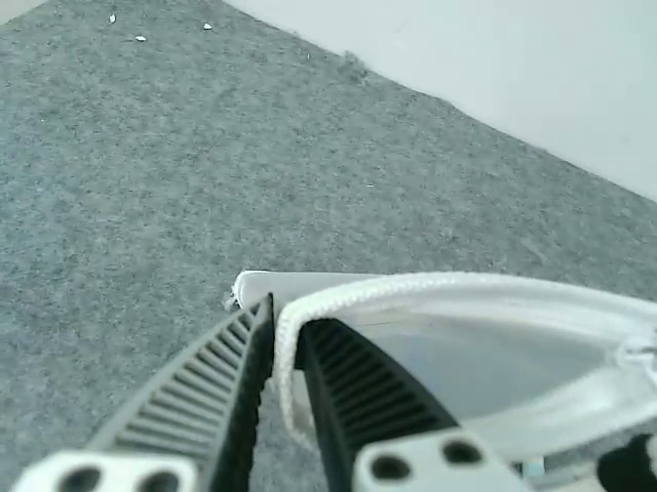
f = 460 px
- So how far away from us is the point at x=364, y=45 in this picture? Round it. Reply in plain English.
- Estimated at 42 cm.
- depth of the point at x=193, y=268
Round it. Reply in plain English.
- Depth: 30 cm.
- I'd like the distance from the camera to the point at x=131, y=254. Round it. Reply in plain English.
- About 30 cm from the camera.
- I'm trying to tell which is farther from the camera, the point at x=318, y=269 or the point at x=60, y=92. Reply in plain English.
- That's the point at x=60, y=92.
